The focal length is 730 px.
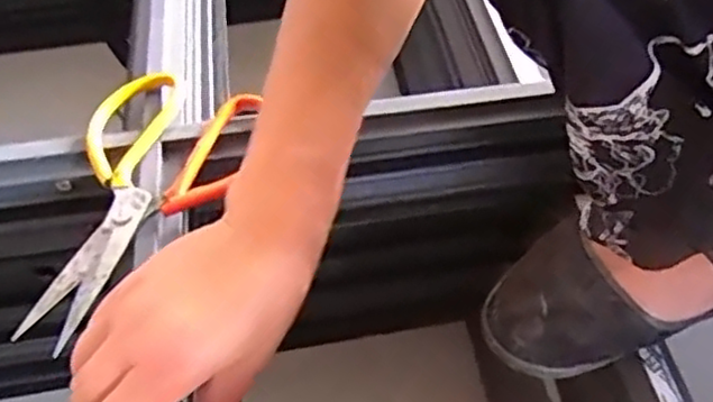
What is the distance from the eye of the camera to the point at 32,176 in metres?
0.482

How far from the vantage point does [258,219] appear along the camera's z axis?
0.366 metres

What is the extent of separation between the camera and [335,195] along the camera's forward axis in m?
0.379

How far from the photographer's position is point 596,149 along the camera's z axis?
254 millimetres

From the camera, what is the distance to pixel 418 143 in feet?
1.681

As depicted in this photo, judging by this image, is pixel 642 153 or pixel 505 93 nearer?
pixel 642 153

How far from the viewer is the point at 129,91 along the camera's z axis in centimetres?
50.7

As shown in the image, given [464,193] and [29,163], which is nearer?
[29,163]

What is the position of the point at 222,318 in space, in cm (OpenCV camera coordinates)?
(-6.3, 5.5, 35.1)

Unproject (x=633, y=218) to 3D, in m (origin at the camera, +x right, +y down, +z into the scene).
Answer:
(0.119, 0.007, 0.313)

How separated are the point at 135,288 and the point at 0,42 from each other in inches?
38.02

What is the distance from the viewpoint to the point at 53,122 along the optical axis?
1.244 metres

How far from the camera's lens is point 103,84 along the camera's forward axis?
1274 millimetres

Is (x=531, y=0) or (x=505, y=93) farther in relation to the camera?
(x=505, y=93)

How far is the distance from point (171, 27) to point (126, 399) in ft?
1.058

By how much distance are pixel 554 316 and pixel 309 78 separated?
0.205 metres

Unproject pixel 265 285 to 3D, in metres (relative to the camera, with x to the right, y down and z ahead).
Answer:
(-0.044, 0.041, 0.360)

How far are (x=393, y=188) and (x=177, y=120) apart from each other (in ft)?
0.518

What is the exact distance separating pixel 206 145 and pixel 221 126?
19 mm

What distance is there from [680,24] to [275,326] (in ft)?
0.787

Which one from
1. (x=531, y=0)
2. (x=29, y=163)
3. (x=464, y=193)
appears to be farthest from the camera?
(x=464, y=193)

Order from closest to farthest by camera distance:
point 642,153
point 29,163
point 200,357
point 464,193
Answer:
point 642,153 → point 200,357 → point 29,163 → point 464,193

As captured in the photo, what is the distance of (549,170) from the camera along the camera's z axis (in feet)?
1.731
